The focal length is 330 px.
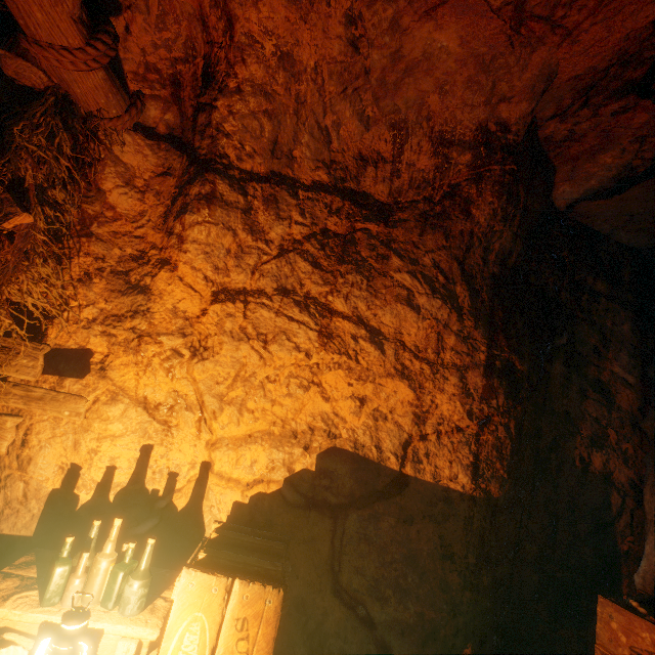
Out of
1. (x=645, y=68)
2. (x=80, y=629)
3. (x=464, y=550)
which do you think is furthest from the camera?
(x=464, y=550)

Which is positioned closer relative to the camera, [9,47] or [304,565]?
[9,47]

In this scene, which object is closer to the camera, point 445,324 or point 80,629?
point 80,629

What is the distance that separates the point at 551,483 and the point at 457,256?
2396 millimetres

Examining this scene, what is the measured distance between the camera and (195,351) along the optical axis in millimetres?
2652

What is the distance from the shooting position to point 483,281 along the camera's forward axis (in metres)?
3.03

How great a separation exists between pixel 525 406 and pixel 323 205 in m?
2.55

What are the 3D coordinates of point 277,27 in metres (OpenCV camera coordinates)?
(-0.30, -1.84, 2.01)

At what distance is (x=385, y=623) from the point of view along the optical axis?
238 centimetres

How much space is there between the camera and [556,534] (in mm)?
3135

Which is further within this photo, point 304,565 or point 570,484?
point 570,484

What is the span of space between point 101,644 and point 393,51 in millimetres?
4106

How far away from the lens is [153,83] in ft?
7.80

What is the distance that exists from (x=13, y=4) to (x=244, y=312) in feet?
6.74

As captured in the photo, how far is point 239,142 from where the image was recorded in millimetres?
2371

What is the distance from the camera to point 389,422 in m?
2.77

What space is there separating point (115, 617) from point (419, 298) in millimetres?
2925

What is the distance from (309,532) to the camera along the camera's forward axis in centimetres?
267

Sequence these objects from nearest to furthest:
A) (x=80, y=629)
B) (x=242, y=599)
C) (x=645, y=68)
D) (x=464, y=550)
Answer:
(x=80, y=629)
(x=242, y=599)
(x=645, y=68)
(x=464, y=550)

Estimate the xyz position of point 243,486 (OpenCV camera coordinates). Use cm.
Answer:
(-70, 133, 273)

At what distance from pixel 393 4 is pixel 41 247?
2663 mm

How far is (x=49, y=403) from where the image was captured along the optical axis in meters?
2.21

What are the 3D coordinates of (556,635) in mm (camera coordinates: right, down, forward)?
(2056, 2764, 2943)
